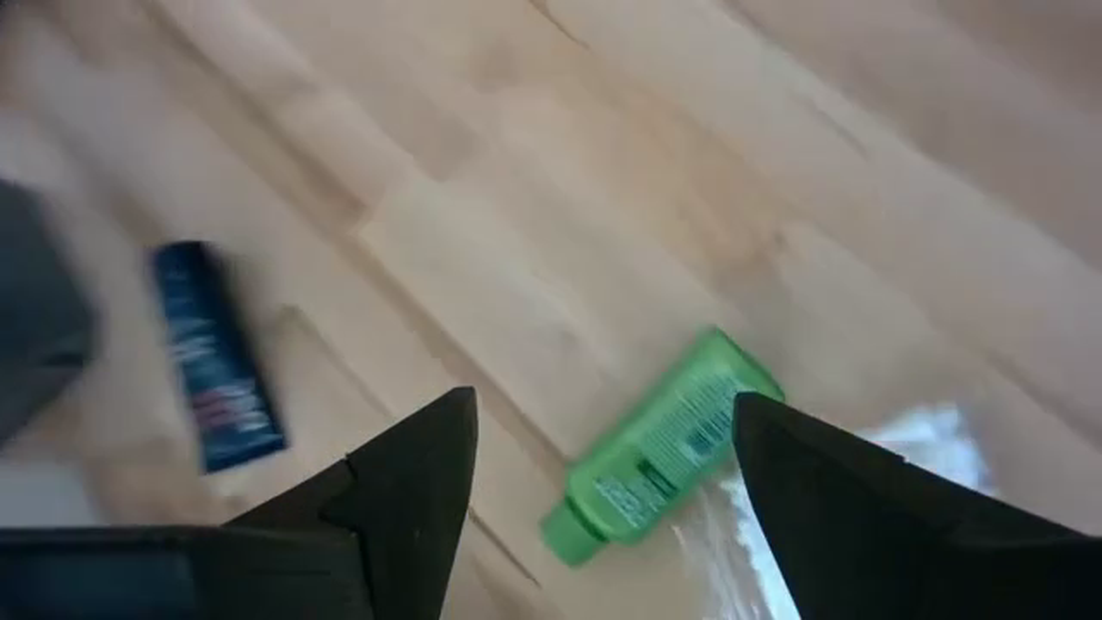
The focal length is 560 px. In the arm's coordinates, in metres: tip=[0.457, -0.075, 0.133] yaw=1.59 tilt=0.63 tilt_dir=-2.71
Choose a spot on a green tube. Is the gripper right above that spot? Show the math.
Green tube: pixel (662, 450)
Spot straight below the gripper: (658, 424)
Error right in the image ≈ 0.000 m
Error up in the image ≈ -0.008 m
Image right, in the arm's axes = (cos(yaw), sin(yaw)) = (cos(1.59), sin(1.59)) = (-0.019, 1.000)
Image up, in the arm's axes = (-sin(yaw), cos(yaw)) = (-1.000, -0.019)
Move = error right · image right + error up · image up = 0.000 · (-0.019, 1.000) + (-0.008) · (-1.000, -0.019) = (0.008, 0.000) m
New position = tip + move = (0.457, -0.075) + (0.008, 0.000) = (0.465, -0.075) m
Length of the move = √(0.008² + 0.000²) = 0.008 m
Lined up (within 0.02 m)? 0.008 < 0.02, so yes
